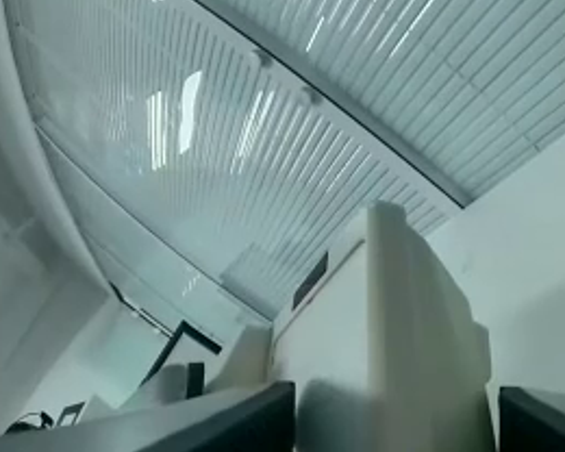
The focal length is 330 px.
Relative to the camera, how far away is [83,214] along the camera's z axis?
2171 millimetres

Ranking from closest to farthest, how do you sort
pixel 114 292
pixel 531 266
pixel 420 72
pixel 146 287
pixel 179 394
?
pixel 179 394 → pixel 531 266 → pixel 420 72 → pixel 146 287 → pixel 114 292

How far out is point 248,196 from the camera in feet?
2.921

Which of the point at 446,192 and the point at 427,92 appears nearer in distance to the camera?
the point at 427,92

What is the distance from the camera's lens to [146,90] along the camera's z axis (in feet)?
2.743

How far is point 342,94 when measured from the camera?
0.531 meters

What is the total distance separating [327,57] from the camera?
0.504 meters

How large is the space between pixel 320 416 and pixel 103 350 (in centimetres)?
477.8

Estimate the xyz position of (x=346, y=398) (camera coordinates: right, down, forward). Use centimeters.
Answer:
(1.6, 5.0, 8.8)

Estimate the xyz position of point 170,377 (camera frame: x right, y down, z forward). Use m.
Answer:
(-0.053, 0.066, 0.146)

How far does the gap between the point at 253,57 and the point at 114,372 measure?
4.473 metres

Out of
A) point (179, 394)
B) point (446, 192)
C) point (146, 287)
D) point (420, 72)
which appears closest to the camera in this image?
point (179, 394)

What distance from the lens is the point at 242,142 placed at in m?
0.753

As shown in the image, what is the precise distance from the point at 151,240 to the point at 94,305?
130.97 inches

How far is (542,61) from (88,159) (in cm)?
164.4

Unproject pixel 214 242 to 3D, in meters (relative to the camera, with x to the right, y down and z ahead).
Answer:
(-0.248, 0.058, 1.228)

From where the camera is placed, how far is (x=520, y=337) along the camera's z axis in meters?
0.224

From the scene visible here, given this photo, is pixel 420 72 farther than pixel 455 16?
Yes

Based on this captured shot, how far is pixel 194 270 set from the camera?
1556mm

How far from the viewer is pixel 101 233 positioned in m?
2.249

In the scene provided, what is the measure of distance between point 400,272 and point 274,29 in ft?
1.823

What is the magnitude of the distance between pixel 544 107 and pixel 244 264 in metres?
1.046
